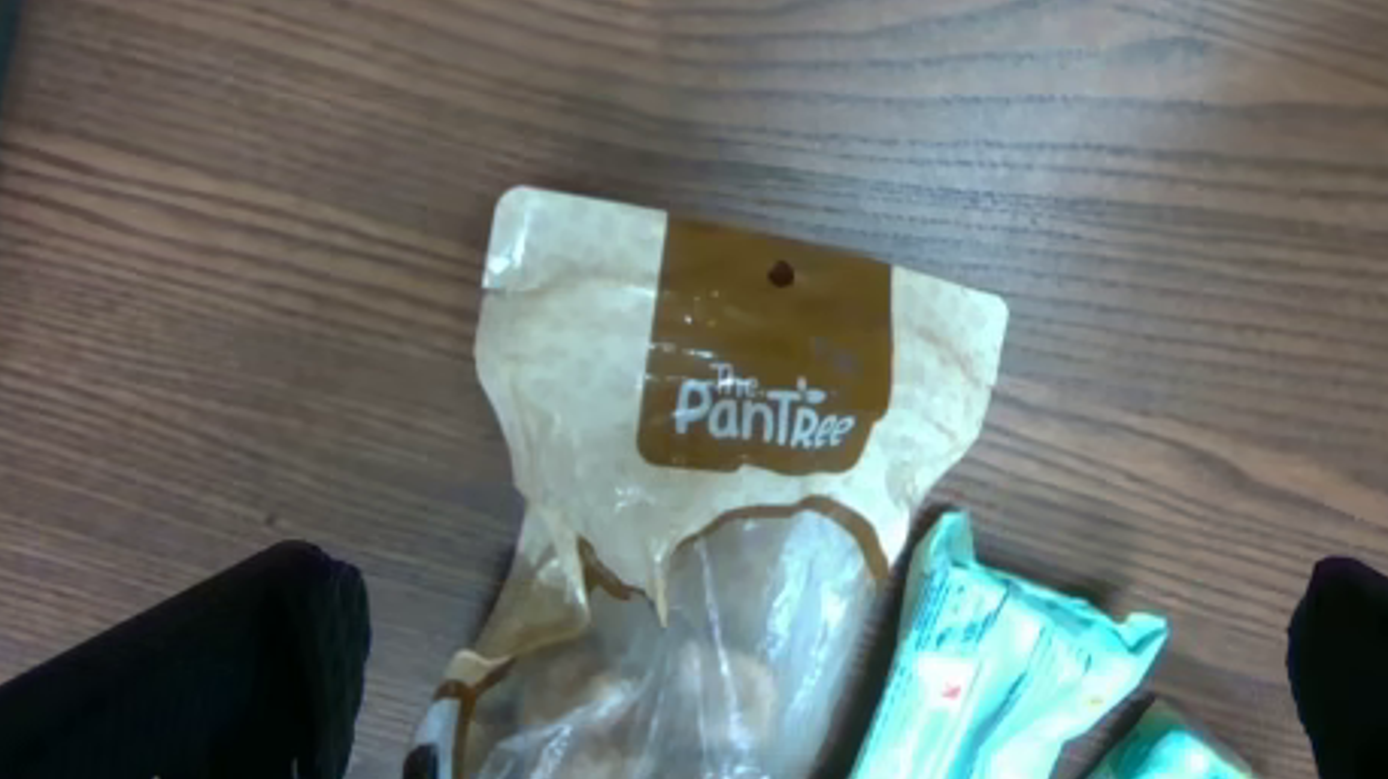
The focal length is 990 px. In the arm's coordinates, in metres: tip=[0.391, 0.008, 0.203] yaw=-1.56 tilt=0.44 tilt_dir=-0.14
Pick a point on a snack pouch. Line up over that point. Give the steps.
Snack pouch: pixel (737, 377)
Where the gripper would land: (769, 374)
Offset right in the image: about -0.008 m
Offset up in the image: about -0.001 m
Image right, in the arm's axes = (cos(yaw), sin(yaw)) = (cos(-1.56), sin(-1.56)) = (0.011, -1.000)
Image up, in the arm's axes = (-sin(yaw), cos(yaw)) = (1.000, 0.011)
Move = offset right * image right + offset up * image up = -0.008 * (0.011, -1.000) + (-0.001) * (1.000, 0.011) = (-0.001, 0.008) m
New position = tip + move = (0.391, 0.008) + (-0.001, 0.008) = (0.390, 0.016) m
Distance to move = sqrt((-0.001)^2 + 0.008^2) = 0.008 m
Lined up before moving (within 0.02 m)? 0.008 < 0.02, so yes
